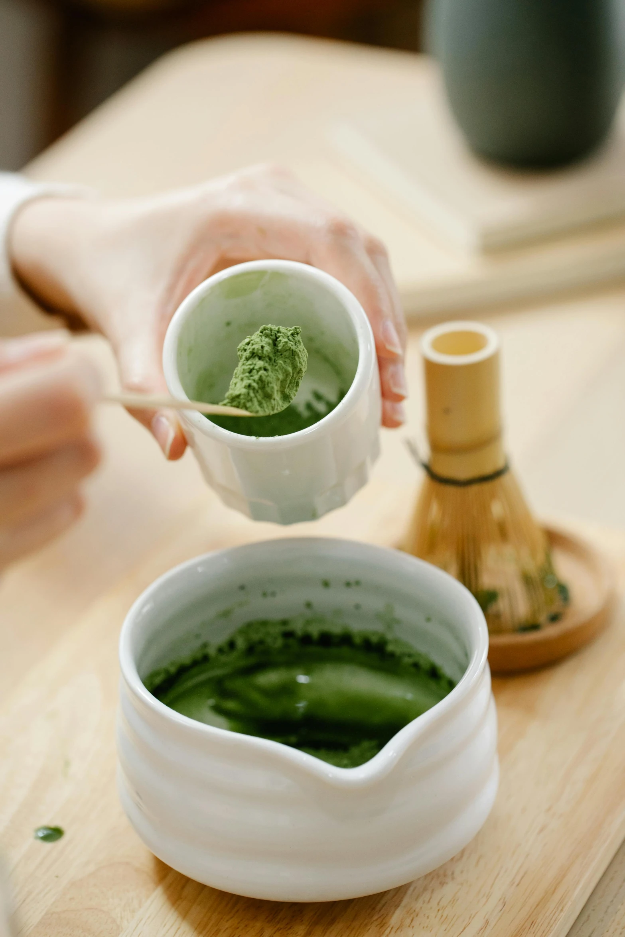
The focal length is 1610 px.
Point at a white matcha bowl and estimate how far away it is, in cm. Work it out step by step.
Location: (284, 785)
Endpoints: (118, 737), (495, 723)
Size in the image = sqrt((495 - 118)**2 + (737 - 723)**2) = 377 px
Actual size ~ 11.1 cm
Depth = focal length * actual size / size in the image = 1610 * 11.1 / 377 = 47.4 cm
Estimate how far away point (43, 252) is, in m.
0.667
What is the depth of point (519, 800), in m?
0.531
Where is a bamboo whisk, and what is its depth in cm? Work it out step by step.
Location: (479, 488)
Endpoints: (442, 325), (510, 629)
Size in the image = sqrt((510 - 442)**2 + (629 - 325)**2) = 312 px
Actual size ~ 11.4 cm
Depth = focal length * actual size / size in the image = 1610 * 11.4 / 312 = 58.8 cm
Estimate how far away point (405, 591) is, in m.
0.518
